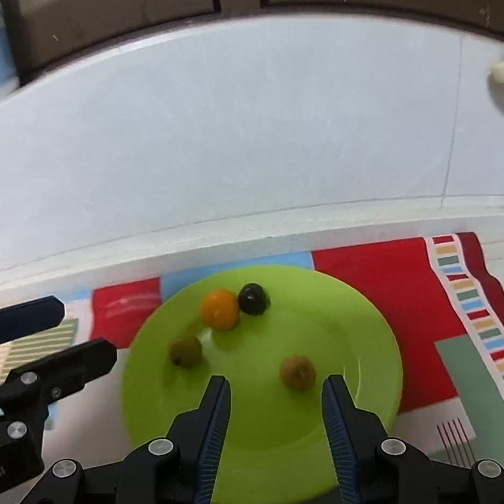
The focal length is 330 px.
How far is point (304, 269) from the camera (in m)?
0.315
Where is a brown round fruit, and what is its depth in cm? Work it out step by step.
Location: (296, 371)
Endpoints: (279, 372), (315, 372)
Size in the image = 315 - 279 = 36 px
Real size ~ 2.6 cm
Distance = focal length * real size / size in the image = 330 * 2.6 / 36 = 23.8 cm
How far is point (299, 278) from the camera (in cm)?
31.0
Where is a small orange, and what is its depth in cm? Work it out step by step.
Location: (218, 305)
Endpoints: (220, 289), (220, 330)
Size in the image = 330 - 289 = 41 px
Real size ~ 3.5 cm
Distance = focal length * real size / size in the image = 330 * 3.5 / 41 = 28.2 cm
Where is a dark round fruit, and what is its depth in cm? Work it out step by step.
Location: (185, 351)
Endpoints: (169, 351), (202, 351)
Size in the image = 202 - 169 = 33 px
Real size ~ 2.7 cm
Distance = focal length * real size / size in the image = 330 * 2.7 / 33 = 27.0 cm
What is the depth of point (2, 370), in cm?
27.5
